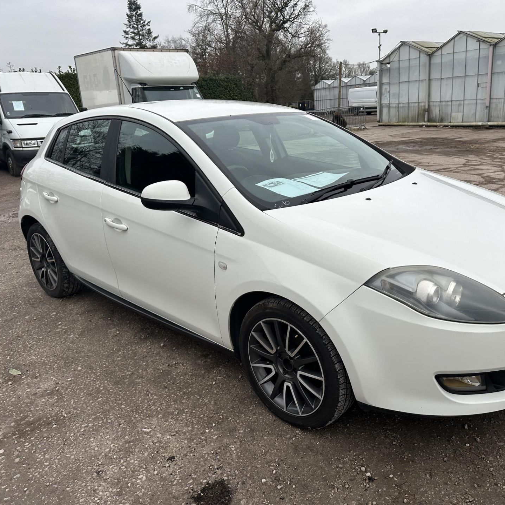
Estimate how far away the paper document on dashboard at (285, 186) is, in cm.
270.1
